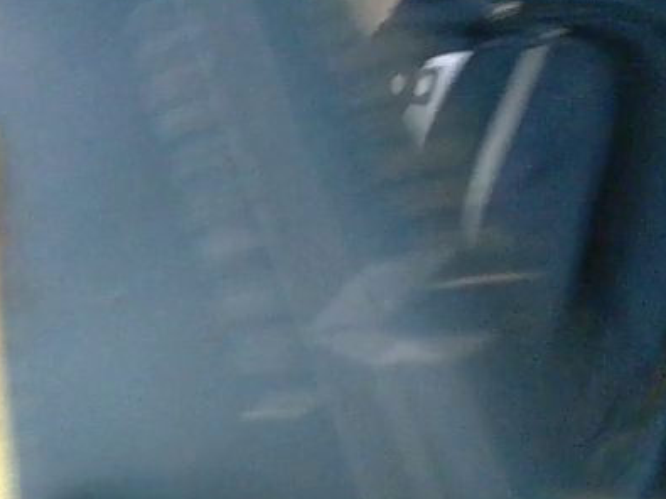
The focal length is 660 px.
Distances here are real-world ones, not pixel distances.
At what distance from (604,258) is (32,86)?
0.243 metres

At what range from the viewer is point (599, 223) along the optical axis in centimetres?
29.5

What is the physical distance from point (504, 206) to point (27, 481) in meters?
0.280

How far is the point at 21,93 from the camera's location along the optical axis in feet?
0.393

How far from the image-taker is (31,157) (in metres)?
0.114

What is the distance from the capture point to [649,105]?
299 mm

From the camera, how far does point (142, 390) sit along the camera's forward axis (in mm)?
88

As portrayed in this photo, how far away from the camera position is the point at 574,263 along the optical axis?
0.963 feet

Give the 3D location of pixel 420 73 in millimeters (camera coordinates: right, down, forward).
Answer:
(62, -127, 495)

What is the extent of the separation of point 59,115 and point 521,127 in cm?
27.2

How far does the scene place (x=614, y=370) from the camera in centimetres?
27.4

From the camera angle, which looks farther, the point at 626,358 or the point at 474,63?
the point at 474,63

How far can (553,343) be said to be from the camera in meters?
0.297

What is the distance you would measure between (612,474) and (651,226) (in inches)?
4.09

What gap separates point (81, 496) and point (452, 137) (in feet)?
1.153

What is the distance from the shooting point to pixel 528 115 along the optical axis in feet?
1.112

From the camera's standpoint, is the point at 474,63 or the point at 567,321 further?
the point at 474,63

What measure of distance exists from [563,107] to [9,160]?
267 millimetres

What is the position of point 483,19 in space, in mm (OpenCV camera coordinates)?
(95, -146, 441)

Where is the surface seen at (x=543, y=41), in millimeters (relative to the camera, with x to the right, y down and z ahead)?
(107, -106, 355)
